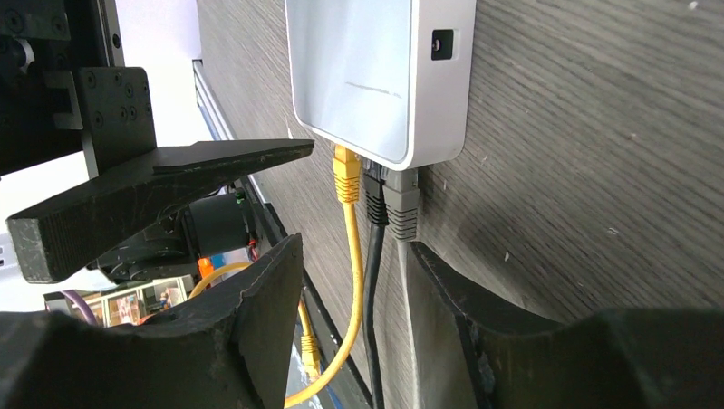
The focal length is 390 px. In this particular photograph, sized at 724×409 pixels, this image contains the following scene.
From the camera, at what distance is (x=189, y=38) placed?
0.57 metres

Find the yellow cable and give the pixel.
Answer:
[357, 254]

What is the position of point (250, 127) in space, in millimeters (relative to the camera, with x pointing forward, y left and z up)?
(379, 108, 75)

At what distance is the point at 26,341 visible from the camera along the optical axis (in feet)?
0.11

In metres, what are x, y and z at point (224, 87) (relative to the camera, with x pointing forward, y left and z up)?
(0.443, 0.157, 0.134)

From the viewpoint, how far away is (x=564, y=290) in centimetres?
11.1

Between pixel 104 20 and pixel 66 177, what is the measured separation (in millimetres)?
572

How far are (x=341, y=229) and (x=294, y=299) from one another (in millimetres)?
112

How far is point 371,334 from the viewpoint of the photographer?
213mm

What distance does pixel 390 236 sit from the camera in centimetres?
19.0

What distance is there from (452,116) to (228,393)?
0.10m

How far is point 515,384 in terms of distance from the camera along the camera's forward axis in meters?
0.05

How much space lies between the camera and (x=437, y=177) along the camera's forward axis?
0.490 feet

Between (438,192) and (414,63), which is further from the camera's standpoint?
(438,192)

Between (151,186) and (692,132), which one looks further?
(151,186)

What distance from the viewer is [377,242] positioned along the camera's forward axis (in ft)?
0.58

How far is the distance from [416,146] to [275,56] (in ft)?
0.63

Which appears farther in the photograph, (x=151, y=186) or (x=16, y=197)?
(x=16, y=197)
